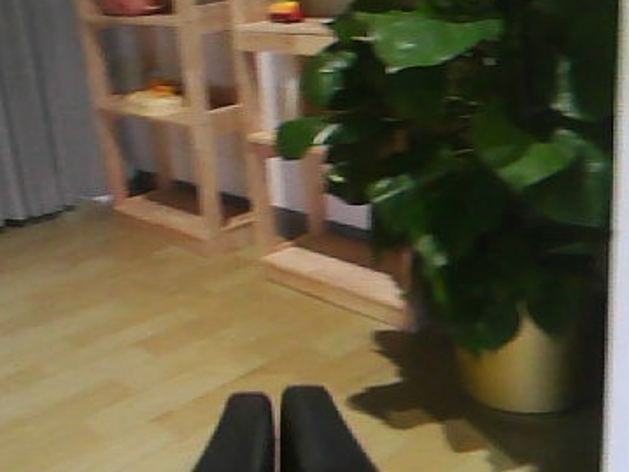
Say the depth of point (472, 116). The picture puts point (472, 116) at a depth of 1.61 m.
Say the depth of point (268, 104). The picture puts point (268, 104) at a depth of 2.88 m.
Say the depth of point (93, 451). The picture puts point (93, 451) at a depth of 1.90 m.
